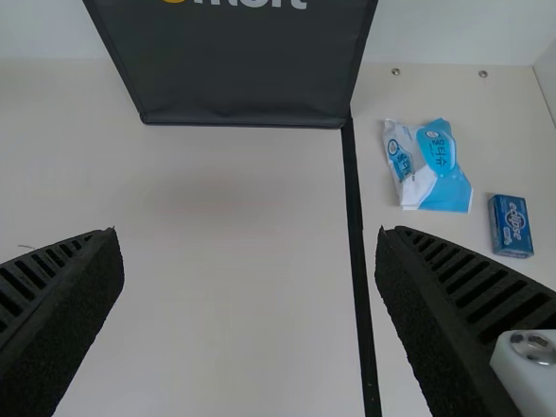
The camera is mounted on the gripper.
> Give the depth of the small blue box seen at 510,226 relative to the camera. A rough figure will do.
46 centimeters
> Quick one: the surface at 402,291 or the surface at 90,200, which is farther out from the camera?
the surface at 90,200
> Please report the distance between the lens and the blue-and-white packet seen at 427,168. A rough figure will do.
44 centimeters
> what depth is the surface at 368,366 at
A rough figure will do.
40 centimeters
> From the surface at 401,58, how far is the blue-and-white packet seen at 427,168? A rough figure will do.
25 centimeters
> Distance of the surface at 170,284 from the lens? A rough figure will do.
43 centimeters
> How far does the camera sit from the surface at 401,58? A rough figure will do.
60 centimeters
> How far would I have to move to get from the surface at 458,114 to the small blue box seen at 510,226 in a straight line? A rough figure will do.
19 centimeters
